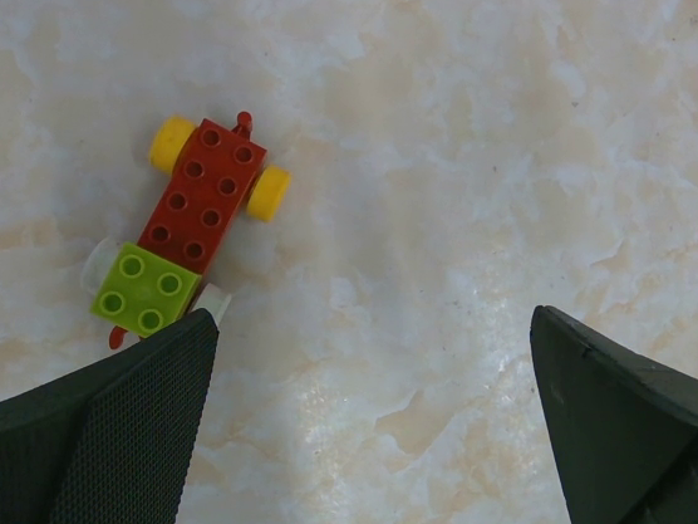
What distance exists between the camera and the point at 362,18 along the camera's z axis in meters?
0.29

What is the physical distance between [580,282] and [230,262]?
0.634ft

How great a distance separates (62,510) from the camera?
0.257ft

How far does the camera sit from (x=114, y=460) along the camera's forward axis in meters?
0.09

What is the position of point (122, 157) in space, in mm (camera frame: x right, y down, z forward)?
(-110, -51, 268)

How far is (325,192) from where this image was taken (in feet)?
0.93

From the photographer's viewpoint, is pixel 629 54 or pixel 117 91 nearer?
pixel 117 91

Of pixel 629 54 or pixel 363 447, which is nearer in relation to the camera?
pixel 363 447

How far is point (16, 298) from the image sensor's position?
259mm

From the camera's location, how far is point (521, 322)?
297mm

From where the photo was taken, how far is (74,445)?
3.18 inches

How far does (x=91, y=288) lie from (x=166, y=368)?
0.15 m

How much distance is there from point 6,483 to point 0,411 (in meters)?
0.02

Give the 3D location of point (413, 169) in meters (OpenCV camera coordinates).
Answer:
(0.035, -0.050, 0.289)

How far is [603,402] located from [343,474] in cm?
20.5

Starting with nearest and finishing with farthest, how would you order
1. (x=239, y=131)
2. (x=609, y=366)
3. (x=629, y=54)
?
(x=609, y=366)
(x=239, y=131)
(x=629, y=54)

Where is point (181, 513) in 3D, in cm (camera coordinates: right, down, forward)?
(-8.1, 12.2, 26.8)

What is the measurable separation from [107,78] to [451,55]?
178 millimetres

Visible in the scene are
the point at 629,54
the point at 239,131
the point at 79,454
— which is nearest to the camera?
the point at 79,454

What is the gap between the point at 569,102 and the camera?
30.4cm

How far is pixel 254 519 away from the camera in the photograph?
27.3 centimetres

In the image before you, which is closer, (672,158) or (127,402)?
(127,402)

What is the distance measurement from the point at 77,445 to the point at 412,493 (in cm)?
23.6
